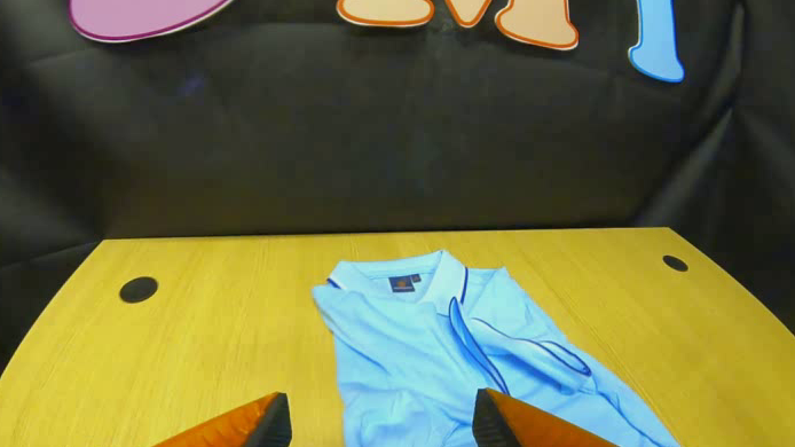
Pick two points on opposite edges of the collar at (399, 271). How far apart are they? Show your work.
Physical size ~ 14.5 cm
Opposite edges: (356, 261), (465, 287)
Size in the image = sqrt((465 - 356)**2 + (287 - 261)**2) = 112 px
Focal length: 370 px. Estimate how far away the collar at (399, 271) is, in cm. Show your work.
Depth = focal length * physical size / size in the image = 370 * 14.5 / 112 = 47.9 cm
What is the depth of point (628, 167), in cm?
54.6
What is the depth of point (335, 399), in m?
0.286
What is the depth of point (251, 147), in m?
0.437
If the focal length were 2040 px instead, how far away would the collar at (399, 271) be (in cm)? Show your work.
Depth = focal length * physical size / size in the image = 2040 * 14.5 / 112 = 264.1 cm
